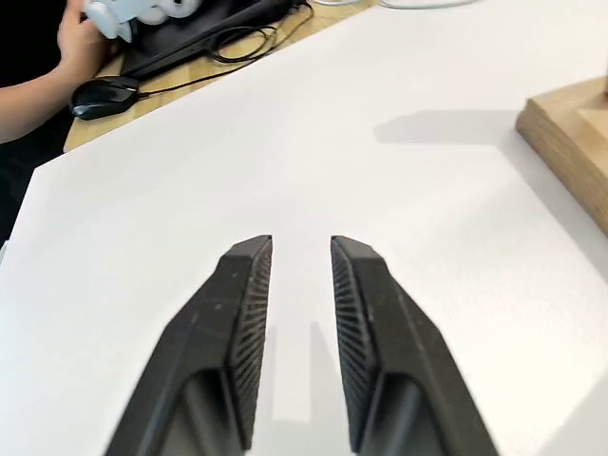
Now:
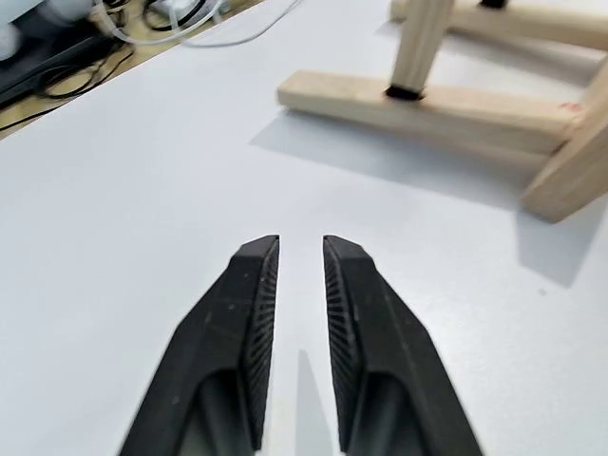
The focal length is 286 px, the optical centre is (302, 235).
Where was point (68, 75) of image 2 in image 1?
[243, 37]
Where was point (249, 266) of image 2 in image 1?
on the gripper
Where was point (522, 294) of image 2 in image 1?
out of view
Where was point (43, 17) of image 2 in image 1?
out of view
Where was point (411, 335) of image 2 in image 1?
on the gripper
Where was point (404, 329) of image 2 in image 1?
on the gripper
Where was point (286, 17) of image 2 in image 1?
out of view
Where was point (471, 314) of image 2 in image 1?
out of view
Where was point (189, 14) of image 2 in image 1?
out of view
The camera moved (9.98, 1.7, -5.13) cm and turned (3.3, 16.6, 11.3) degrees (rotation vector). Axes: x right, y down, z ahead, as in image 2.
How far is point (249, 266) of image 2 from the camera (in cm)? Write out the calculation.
Same point in image 1: it moves with the camera, so can't triangulate
Depth by eye: about 7.2 cm
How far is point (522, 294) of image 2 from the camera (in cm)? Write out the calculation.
Same point in image 1: out of view, so can't triangulate
Depth by eye: about 16.6 cm
